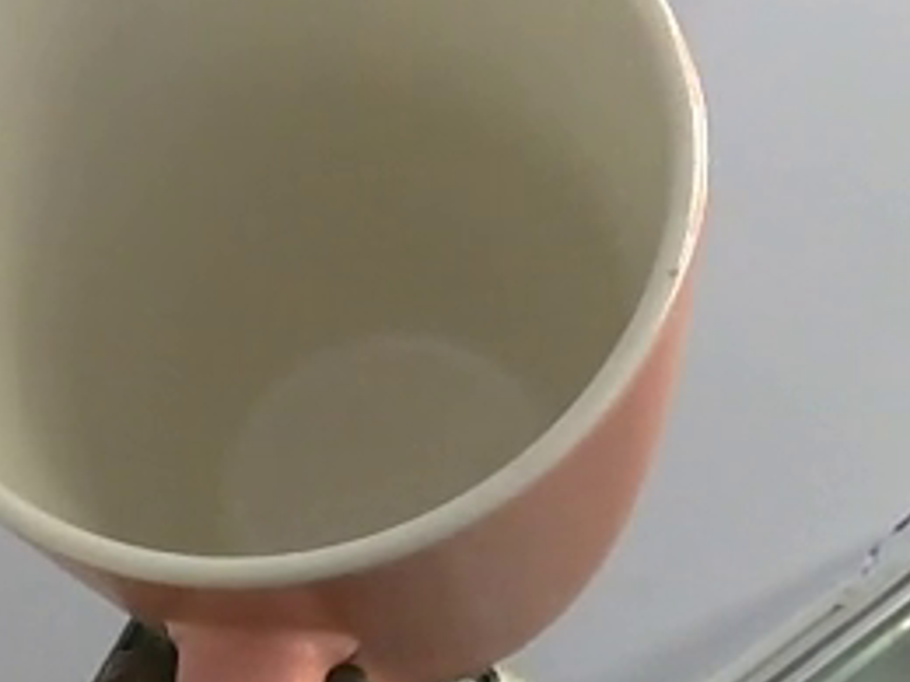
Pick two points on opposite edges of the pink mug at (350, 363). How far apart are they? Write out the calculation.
Real span ≈ 6.8 cm
Edges: (11, 529), (700, 193)
Span in pixels = √((700 - 11)² + (529 - 193)²) = 767 px
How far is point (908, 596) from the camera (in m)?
0.82
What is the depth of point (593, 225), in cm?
15.7
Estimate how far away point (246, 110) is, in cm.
17.0
